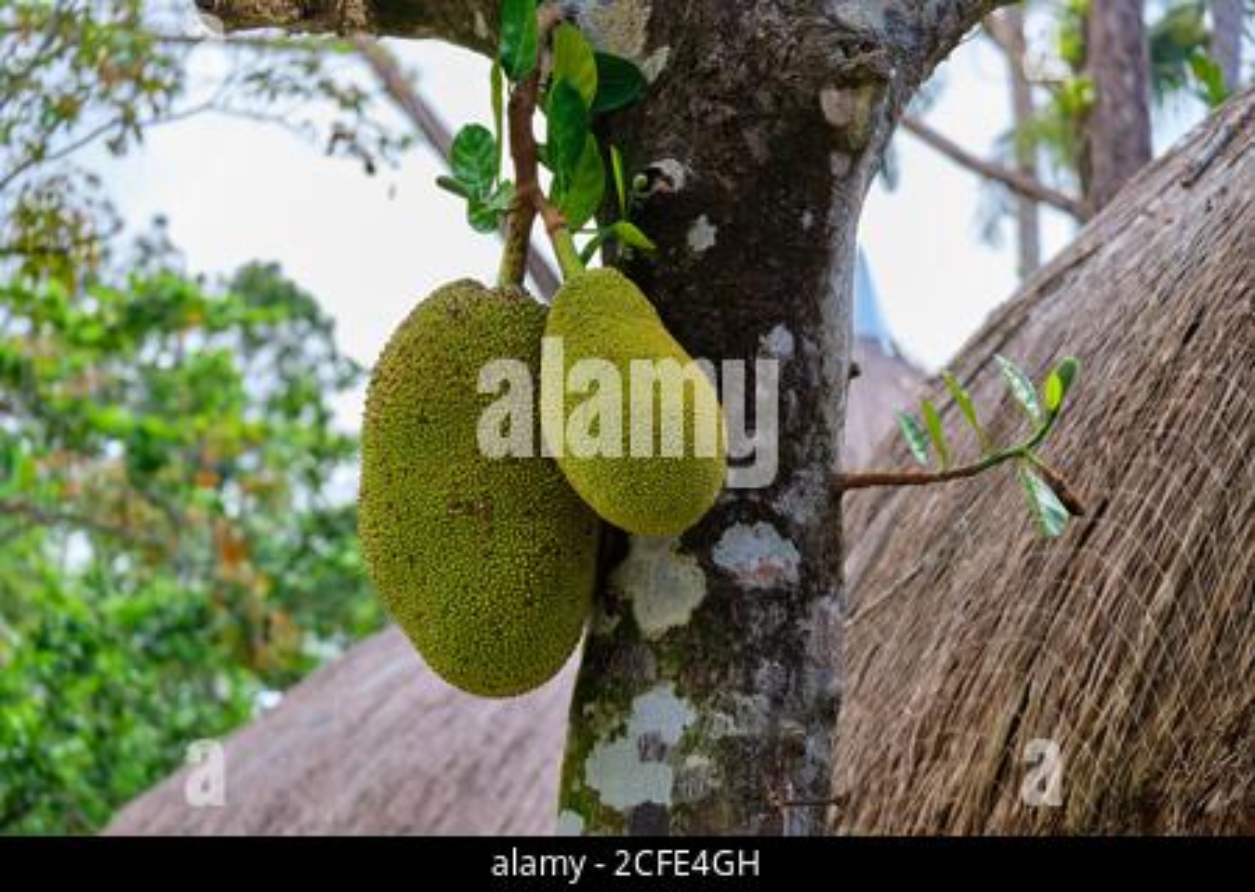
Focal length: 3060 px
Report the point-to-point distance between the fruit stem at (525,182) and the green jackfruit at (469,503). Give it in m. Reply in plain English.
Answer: As the crow flies, the fruit stem at (525,182) to the green jackfruit at (469,503) is 0.35 metres.
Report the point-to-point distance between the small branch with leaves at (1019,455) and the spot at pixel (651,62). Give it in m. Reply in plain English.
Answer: As the crow flies, the small branch with leaves at (1019,455) to the spot at pixel (651,62) is 0.55 metres.
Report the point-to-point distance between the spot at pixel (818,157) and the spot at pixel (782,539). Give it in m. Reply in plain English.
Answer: As the crow flies, the spot at pixel (818,157) to the spot at pixel (782,539) is 0.40 metres.
